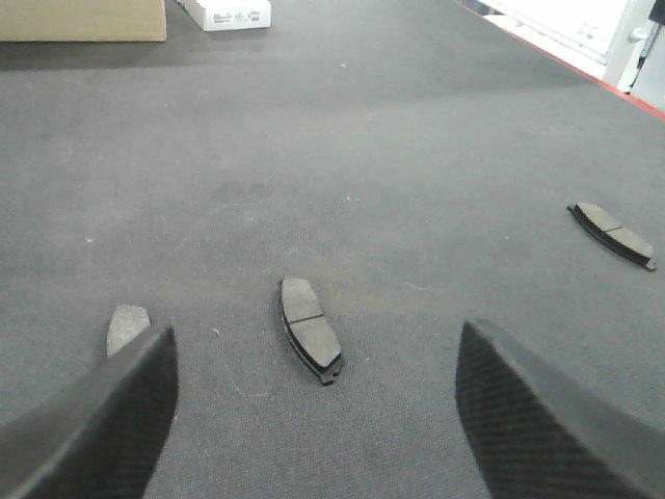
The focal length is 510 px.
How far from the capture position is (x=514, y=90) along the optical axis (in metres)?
0.899

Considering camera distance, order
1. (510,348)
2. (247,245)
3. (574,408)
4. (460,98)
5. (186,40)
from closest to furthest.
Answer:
1. (574,408)
2. (510,348)
3. (247,245)
4. (460,98)
5. (186,40)

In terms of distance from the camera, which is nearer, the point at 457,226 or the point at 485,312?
the point at 485,312

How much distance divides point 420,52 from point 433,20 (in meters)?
0.232

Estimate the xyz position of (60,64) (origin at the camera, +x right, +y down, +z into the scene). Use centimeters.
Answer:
(-40.9, -25.8, 81.7)

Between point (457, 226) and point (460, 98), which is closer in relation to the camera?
point (457, 226)

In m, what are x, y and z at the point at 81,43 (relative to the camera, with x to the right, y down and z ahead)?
(-0.412, -0.320, 0.894)

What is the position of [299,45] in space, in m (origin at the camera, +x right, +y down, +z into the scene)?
(-0.037, -0.352, 0.990)

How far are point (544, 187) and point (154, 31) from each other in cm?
70.5

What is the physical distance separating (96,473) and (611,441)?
0.261 feet

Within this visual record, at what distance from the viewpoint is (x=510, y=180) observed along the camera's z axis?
2.152 feet

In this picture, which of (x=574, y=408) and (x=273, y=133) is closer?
(x=574, y=408)

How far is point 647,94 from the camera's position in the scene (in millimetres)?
925

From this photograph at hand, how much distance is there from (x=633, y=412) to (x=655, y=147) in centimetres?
51.9

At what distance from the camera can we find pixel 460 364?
4.94 inches

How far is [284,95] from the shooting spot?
0.803 meters

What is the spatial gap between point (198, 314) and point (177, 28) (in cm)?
74.3

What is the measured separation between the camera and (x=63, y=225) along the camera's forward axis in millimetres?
515

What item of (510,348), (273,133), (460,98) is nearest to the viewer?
(510,348)

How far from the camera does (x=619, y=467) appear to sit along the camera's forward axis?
0.070m

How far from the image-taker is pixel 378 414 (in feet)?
1.248

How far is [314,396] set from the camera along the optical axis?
1.269ft

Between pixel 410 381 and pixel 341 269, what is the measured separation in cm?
13.2
